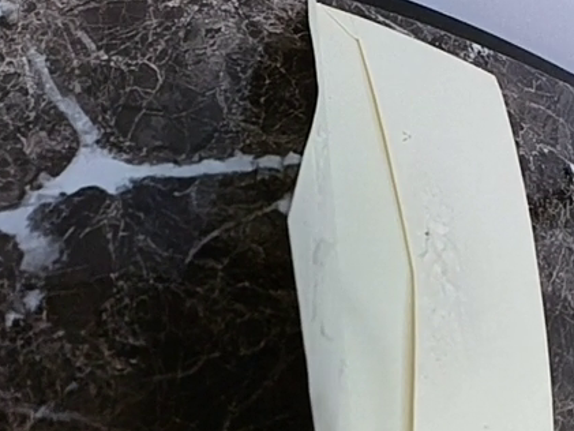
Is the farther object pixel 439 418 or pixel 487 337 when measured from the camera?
pixel 487 337

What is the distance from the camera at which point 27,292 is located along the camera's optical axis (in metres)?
0.102

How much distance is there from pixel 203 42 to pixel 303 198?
6.2 centimetres

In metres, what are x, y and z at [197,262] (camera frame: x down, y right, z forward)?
(0.013, -0.024, 0.125)

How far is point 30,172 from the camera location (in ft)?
0.365

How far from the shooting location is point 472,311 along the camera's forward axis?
6.46 inches

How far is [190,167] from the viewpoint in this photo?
13.2cm

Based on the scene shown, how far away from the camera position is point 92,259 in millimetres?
112

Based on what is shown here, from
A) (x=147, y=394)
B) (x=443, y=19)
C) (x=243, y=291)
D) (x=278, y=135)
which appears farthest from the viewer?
(x=443, y=19)

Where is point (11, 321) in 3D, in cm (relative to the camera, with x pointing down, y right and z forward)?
(2.4, -6.7, 9.8)

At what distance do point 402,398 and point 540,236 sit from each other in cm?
12.0

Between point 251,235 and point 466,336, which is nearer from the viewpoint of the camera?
point 251,235

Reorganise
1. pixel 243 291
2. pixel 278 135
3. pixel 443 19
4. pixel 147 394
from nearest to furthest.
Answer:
pixel 147 394, pixel 243 291, pixel 278 135, pixel 443 19

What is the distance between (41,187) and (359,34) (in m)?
0.134

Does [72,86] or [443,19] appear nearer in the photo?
[72,86]

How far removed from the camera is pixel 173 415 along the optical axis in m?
0.109

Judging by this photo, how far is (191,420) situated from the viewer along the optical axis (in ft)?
0.364

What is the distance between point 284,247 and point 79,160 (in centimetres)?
6.4

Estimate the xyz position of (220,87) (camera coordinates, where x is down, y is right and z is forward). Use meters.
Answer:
(-0.041, -0.021, 0.145)

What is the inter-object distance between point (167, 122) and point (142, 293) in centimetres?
5.1

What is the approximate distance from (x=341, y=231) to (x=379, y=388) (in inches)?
2.00

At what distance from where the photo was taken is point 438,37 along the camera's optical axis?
0.696 ft

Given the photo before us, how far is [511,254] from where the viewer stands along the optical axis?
0.186m
